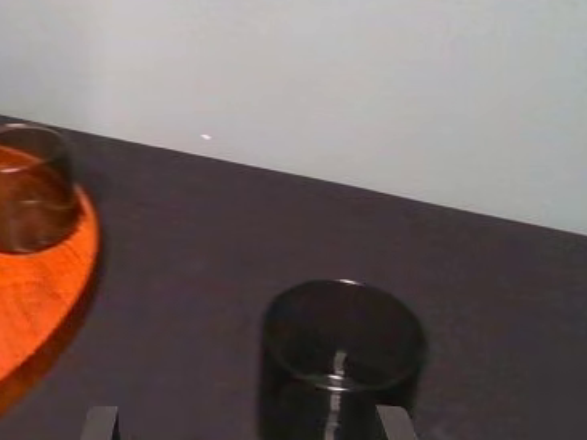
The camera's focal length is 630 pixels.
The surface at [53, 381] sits 29.1 cm from the camera.
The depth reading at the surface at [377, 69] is 43.7 cm.
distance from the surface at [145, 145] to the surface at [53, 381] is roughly 26.8 cm
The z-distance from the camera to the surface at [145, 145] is 52.0 cm.
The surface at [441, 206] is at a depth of 45.1 cm.
